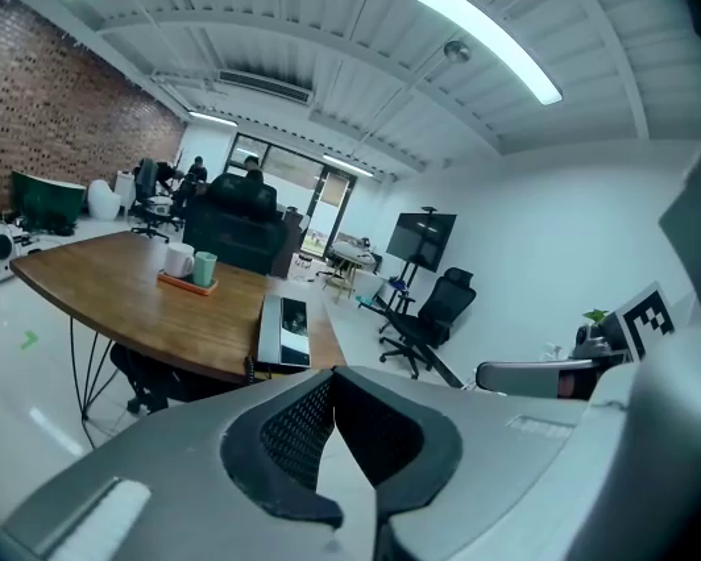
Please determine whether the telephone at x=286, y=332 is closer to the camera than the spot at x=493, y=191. Yes
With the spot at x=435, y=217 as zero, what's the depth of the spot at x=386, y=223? 1.8 metres
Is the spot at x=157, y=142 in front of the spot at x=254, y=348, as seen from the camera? No
